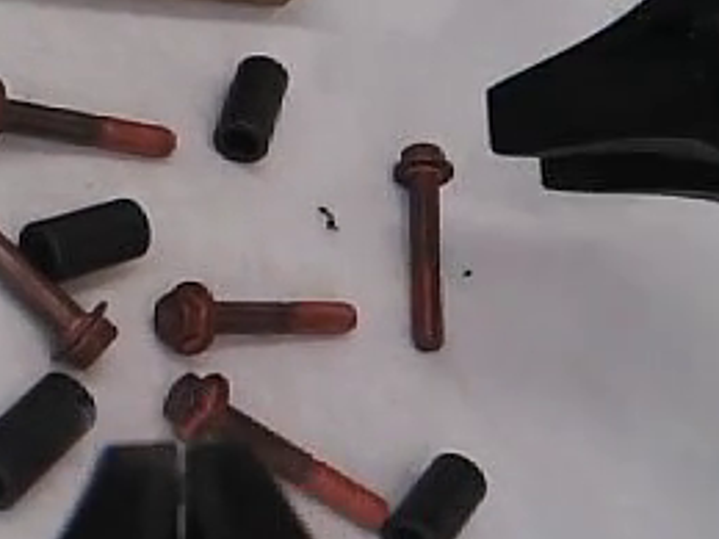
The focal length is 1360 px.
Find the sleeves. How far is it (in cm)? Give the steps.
Location: (84, 239)
Edge pixels: (26, 258), (146, 225)
Size in pixels = √((146 - 26)² + (258 - 225)²) = 124 px
Real size ≈ 3.5 cm
Depth = focal length × real size / size in pixels = 1360 × 3.5 / 124 = 38.4 cm
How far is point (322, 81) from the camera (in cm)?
46.5
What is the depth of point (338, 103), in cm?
46.4
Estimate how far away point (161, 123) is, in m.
0.415
